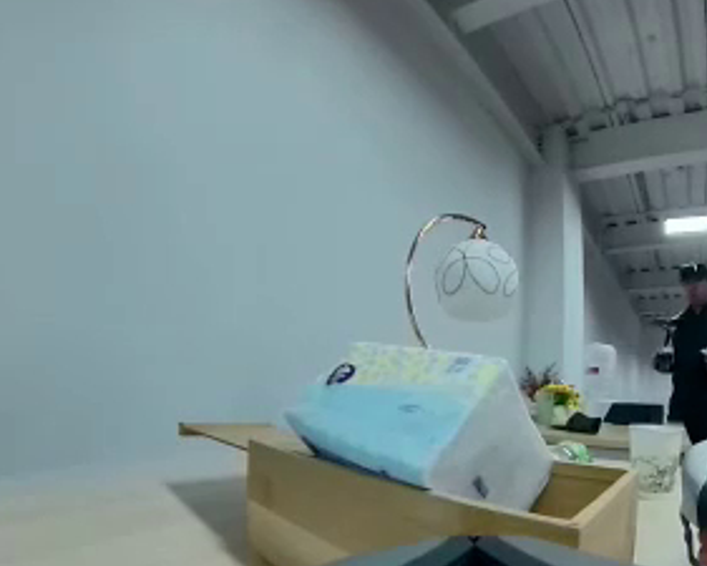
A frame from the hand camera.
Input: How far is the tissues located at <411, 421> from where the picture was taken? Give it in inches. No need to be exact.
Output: 7 in.
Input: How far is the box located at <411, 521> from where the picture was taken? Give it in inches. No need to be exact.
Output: 6 in.
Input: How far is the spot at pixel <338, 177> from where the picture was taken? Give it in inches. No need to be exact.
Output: 55 in.
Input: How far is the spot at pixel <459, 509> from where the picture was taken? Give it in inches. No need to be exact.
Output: 5 in.
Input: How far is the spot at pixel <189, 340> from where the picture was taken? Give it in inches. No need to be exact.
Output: 39 in.
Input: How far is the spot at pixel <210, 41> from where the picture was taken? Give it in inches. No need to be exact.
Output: 44 in.
